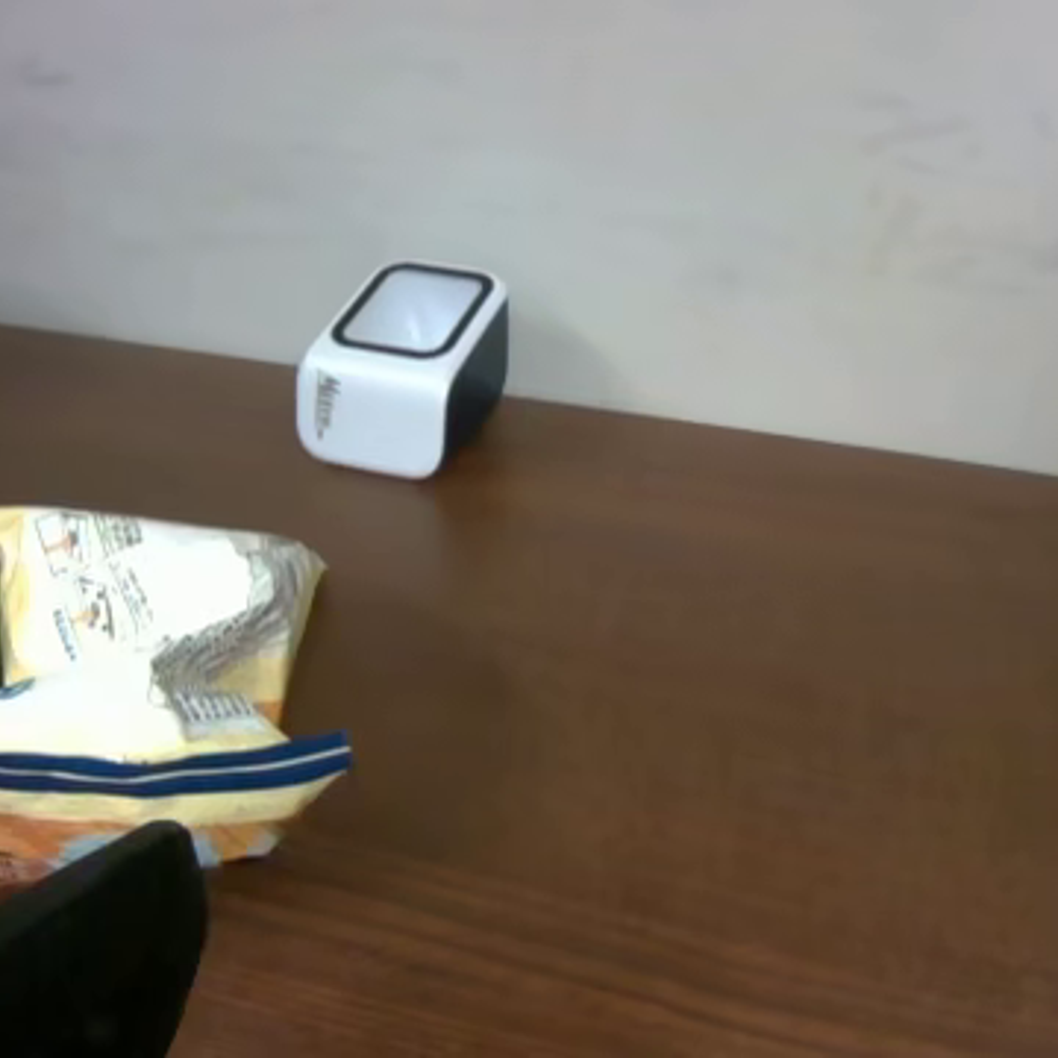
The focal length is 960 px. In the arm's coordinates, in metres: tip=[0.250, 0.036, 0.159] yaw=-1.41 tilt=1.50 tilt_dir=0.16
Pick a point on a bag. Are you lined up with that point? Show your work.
Bag: pixel (80, 677)
Spot straight below the gripper: below the image
Error right in the image ≈ -0.149 m
Error up in the image ≈ 0.134 m
Image right, in the arm's axes = (cos(yaw), sin(yaw)) = (cos(-1.41), sin(-1.41)) = (0.160, -0.987)
Image up, in the arm's axes = (-sin(yaw), cos(yaw)) = (0.987, 0.160)
Move = error right × image right + error up × image up = -0.149 × (0.160, -0.987) + 0.134 × (0.987, 0.160) = (0.108, 0.169) m
Target = tip + move = (0.250, 0.036) + (0.108, 0.169) = (0.358, 0.205) m
Distance to move = √(0.108² + 0.169²) = 0.201 m
Lined up (within 0.02 m)? 0.201 ≥ 0.02, so no
